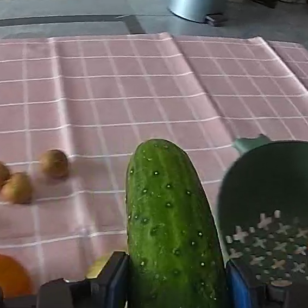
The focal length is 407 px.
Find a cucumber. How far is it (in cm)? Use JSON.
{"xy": [173, 250], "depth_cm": 13.1}
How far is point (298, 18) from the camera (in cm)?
197.8
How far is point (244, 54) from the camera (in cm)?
62.0
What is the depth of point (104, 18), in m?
1.505
